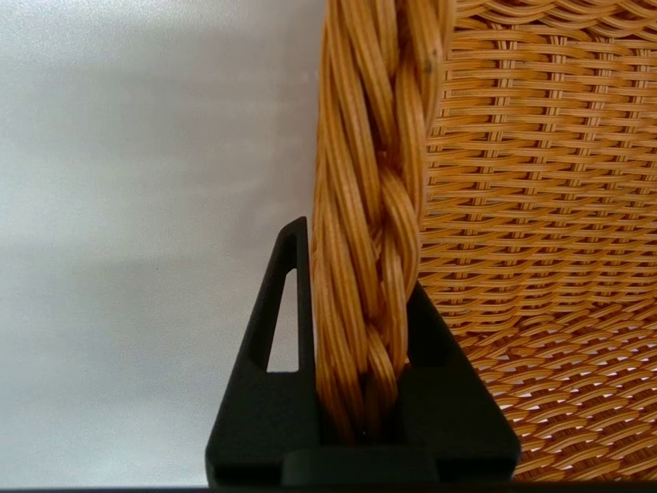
Say the depth of the surface at <648, 207>.
[a] 13.2 inches [b] 24.3 inches [c] 7.1 inches
c
Give me the depth of the surface at <70, 225>.
[a] 4.8 inches [b] 8.4 inches
a
i need the depth for the surface at <498, 224>
[a] 3.2 inches [b] 6.4 inches
b
